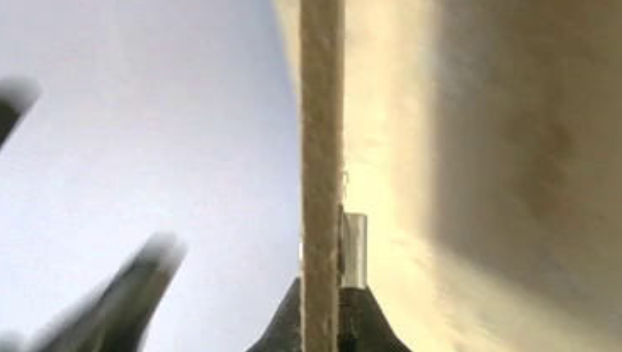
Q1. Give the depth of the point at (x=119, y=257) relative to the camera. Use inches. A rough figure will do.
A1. 24 in

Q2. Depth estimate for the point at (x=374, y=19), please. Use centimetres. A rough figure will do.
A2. 42 cm

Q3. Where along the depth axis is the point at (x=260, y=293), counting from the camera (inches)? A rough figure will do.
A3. 26 in

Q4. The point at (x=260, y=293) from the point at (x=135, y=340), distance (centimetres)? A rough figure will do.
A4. 40 cm

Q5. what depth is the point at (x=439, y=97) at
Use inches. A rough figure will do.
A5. 15 in

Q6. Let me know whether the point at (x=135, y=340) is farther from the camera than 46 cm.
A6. nope

